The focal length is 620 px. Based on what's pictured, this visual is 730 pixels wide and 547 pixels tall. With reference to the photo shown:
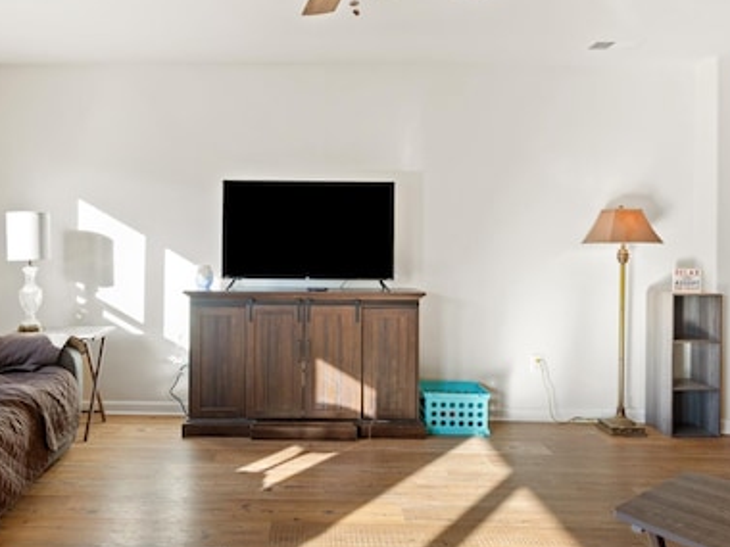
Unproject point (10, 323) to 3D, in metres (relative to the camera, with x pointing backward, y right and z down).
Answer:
(-4.26, -2.56, 0.36)

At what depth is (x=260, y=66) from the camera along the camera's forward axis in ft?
14.1

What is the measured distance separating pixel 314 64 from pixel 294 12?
1017mm

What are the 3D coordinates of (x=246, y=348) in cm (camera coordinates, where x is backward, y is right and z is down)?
(-392, -76, 47)

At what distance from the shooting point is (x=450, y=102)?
445cm

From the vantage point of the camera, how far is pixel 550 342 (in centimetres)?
459

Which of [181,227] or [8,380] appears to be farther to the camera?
[181,227]

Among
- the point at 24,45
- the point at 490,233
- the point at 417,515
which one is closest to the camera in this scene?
the point at 417,515

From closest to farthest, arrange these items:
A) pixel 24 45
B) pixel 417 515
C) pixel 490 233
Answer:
1. pixel 417 515
2. pixel 24 45
3. pixel 490 233

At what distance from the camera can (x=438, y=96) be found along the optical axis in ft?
14.6

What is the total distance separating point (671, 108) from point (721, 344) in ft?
5.37

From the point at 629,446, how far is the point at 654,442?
0.72 feet

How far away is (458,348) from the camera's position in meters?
4.52

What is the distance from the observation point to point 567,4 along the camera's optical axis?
331 centimetres

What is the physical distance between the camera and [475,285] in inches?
178

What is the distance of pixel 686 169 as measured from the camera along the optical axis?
4619mm

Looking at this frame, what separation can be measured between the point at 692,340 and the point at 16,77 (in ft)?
16.2

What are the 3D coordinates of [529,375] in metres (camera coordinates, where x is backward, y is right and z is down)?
(-4.57, 1.12, 0.70)

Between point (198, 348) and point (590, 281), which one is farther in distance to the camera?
point (590, 281)

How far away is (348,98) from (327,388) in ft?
6.57

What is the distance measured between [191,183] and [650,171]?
10.6 ft

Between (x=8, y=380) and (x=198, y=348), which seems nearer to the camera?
(x=8, y=380)

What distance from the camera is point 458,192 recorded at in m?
4.48
